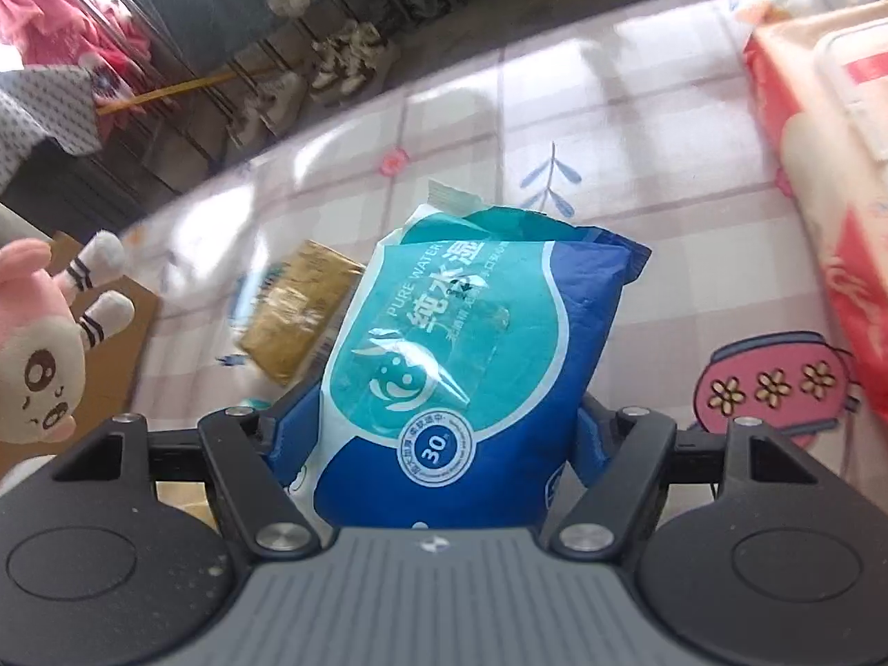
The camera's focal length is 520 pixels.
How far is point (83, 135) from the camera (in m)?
1.128
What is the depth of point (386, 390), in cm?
11.4
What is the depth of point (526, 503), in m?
0.105
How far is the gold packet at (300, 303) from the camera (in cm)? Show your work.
Actual span ≈ 7.0 cm
Opposite edges: (258, 368), (336, 251)
Span in pixels = √((336 - 258)² + (368 - 251)²) = 141 px
Distance = focal length × actual span / span in pixels = 520 × 7.0 / 141 = 25.8 cm
